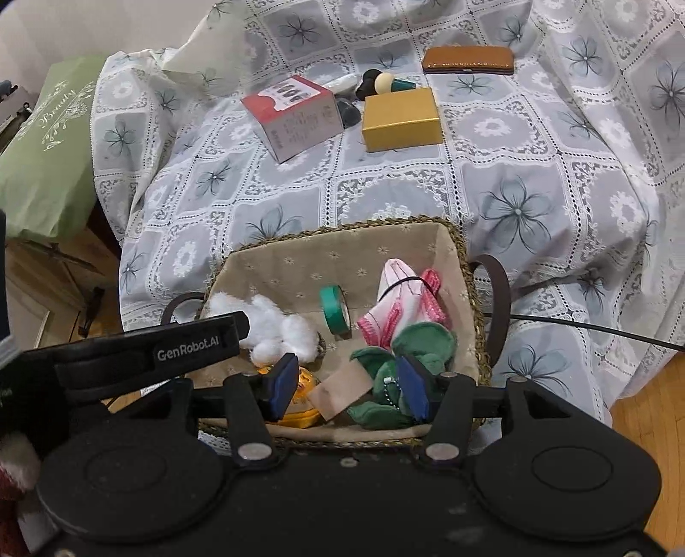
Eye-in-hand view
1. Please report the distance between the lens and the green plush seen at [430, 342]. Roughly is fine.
In camera coordinates, the green plush seen at [430, 342] has a depth of 227 millimetres.
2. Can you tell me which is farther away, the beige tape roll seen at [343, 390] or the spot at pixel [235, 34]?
Between the beige tape roll seen at [343, 390] and the spot at pixel [235, 34], the more distant from the lens is the spot at pixel [235, 34].
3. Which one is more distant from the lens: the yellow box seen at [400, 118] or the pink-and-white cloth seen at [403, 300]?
Of the yellow box seen at [400, 118] and the pink-and-white cloth seen at [403, 300], the more distant from the viewpoint is the yellow box.
